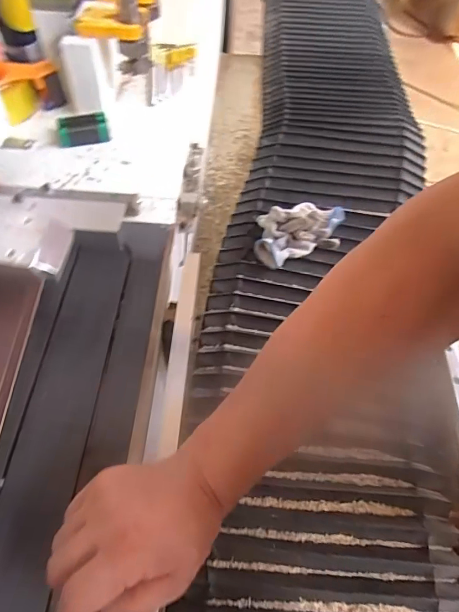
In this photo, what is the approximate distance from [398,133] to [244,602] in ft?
3.134

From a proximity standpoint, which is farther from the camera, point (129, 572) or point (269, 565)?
point (269, 565)

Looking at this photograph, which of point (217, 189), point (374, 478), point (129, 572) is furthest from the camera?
point (217, 189)

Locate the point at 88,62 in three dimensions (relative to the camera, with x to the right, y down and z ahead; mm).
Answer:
(-222, -371, 619)

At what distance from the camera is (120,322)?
0.436 metres

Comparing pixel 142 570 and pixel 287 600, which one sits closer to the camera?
pixel 142 570

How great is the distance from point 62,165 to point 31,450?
0.435m

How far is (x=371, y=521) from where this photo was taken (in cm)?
49.2

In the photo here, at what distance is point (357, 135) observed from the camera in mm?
939

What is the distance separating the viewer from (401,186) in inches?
33.14

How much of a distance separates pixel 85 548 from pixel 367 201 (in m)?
0.782

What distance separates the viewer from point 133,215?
53.9 cm

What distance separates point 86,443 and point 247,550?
0.263 m

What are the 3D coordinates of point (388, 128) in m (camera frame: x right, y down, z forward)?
(0.352, -0.394, 0.956)

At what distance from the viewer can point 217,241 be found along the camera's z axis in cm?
97.5

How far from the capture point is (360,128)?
95.8 cm

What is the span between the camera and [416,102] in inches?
94.16

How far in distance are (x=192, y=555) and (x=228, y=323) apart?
17.25 inches

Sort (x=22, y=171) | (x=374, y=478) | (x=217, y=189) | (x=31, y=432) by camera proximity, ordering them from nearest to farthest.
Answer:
(x=31, y=432)
(x=374, y=478)
(x=22, y=171)
(x=217, y=189)

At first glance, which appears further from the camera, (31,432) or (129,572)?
(31,432)

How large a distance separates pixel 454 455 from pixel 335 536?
23.5 centimetres

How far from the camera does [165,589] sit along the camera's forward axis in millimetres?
236

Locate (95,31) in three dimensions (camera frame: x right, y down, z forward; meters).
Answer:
(-0.199, -0.396, 0.590)
